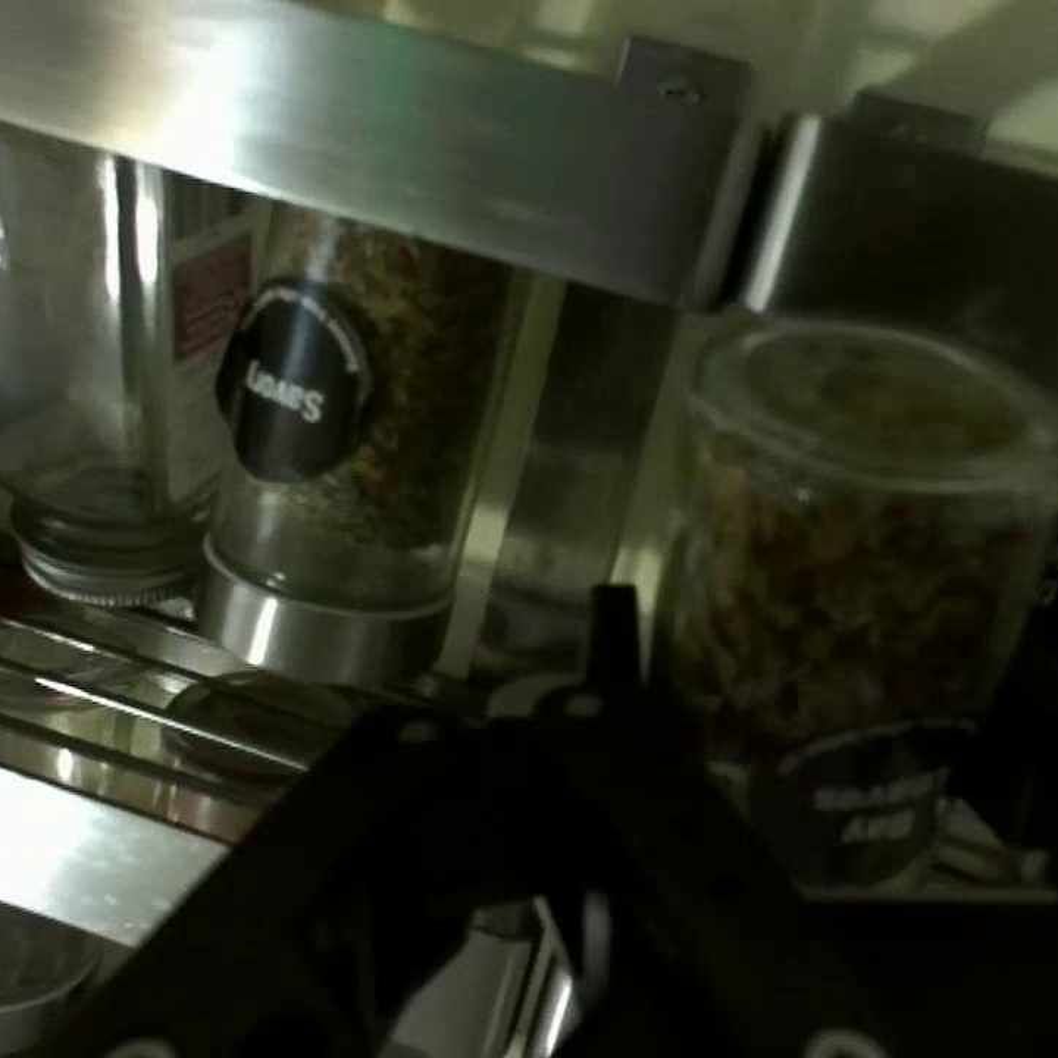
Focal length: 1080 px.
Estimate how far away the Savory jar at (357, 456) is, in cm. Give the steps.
True size ≈ 3.9 cm
Edge pixels: (233, 428), (475, 483)
Apparent size = sqrt((475 - 233)^2 + (483 - 428)^2) = 248 px
Distance = focal length * true size / apparent size = 1080 * 3.9 / 248 = 17.0 cm
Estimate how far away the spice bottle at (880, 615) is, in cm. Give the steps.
True size ≈ 4.2 cm
Edge pixels: (678, 537), (1005, 664)
Apparent size = sqrt((1005 - 678)^2 + (664 - 537)^2) = 351 px
Distance = focal length * true size / apparent size = 1080 * 4.2 / 351 = 12.9 cm
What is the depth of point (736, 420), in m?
0.121
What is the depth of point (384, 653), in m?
0.176
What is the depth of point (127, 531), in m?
0.210
